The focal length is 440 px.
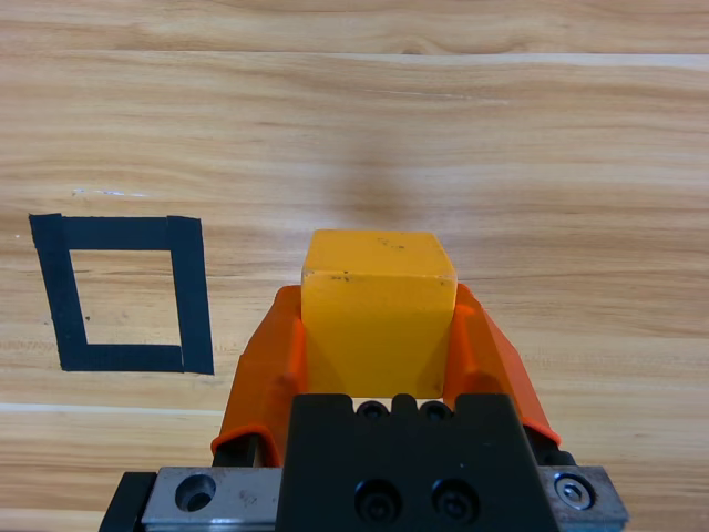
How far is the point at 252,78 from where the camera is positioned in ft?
0.739

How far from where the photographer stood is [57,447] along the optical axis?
0.995 feet

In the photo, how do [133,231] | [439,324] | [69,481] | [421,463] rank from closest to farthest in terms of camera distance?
1. [421,463]
2. [439,324]
3. [133,231]
4. [69,481]

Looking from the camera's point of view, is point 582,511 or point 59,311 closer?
point 582,511

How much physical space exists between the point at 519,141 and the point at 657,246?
104 mm

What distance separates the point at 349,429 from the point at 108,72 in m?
0.240

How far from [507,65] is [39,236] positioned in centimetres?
28.1

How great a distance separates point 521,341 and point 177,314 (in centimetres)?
21.4

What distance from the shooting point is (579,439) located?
0.289 meters

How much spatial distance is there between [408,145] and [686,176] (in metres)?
0.153

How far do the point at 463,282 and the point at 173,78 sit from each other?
0.195 m

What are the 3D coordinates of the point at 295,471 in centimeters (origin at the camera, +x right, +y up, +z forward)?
(-0.9, -3.0, 6.7)

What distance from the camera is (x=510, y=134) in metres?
0.230

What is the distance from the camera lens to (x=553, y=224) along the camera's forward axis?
0.245 metres

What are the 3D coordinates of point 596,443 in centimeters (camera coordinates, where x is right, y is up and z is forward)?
(16.3, -11.4, 29.0)

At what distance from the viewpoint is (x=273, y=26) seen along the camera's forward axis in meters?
0.217

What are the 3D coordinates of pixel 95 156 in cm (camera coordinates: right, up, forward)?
(-14.4, 6.6, 24.0)

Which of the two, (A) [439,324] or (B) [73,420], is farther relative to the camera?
(B) [73,420]

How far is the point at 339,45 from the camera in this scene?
0.219 m

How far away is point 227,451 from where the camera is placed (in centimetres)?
8.2

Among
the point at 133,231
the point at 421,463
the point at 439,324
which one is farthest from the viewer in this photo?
the point at 133,231

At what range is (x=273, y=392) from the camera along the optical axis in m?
0.095

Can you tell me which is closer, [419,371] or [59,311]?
[419,371]
